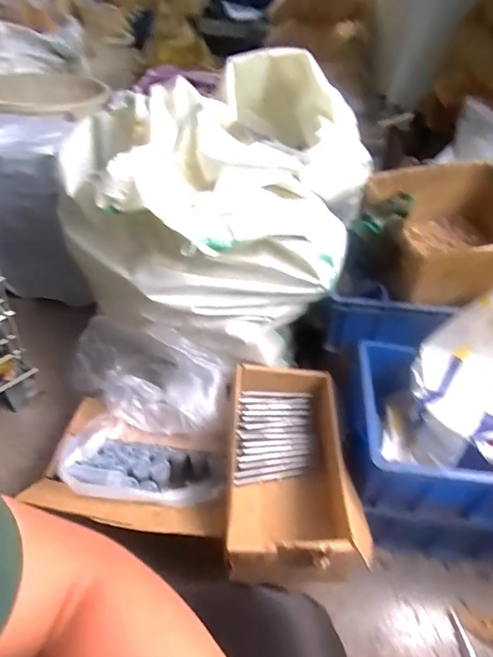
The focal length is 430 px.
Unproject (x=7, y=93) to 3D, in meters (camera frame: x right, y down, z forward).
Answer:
(-0.650, -0.638, 1.178)

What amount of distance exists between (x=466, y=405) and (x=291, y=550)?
48.8 centimetres

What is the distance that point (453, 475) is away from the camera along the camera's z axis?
2.199 ft

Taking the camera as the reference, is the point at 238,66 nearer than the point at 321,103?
Yes

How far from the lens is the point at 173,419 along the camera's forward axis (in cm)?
87.7

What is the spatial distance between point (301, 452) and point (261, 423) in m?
0.096

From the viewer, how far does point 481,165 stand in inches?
35.44

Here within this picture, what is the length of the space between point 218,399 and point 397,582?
0.474 m

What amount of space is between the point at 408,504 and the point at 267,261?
0.482m

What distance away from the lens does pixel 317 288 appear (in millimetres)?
817

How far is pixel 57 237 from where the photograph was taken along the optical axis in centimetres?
102.7

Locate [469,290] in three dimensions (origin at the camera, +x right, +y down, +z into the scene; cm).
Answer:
(42.4, -7.3, 82.0)

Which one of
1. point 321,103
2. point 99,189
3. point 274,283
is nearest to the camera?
point 99,189

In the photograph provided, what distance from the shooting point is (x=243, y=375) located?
889 millimetres

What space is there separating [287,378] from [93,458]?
413 mm

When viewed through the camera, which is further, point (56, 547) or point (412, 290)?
point (412, 290)

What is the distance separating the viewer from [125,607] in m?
0.271

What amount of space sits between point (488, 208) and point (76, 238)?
867 millimetres

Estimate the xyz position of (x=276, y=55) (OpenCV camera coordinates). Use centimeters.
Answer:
(5.7, -51.6, 81.4)

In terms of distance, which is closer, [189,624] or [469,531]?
[189,624]

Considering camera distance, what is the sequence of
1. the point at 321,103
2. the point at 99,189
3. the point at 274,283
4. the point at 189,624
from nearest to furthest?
1. the point at 189,624
2. the point at 99,189
3. the point at 274,283
4. the point at 321,103

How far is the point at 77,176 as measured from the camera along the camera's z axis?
1003mm

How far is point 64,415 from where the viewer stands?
101.3cm
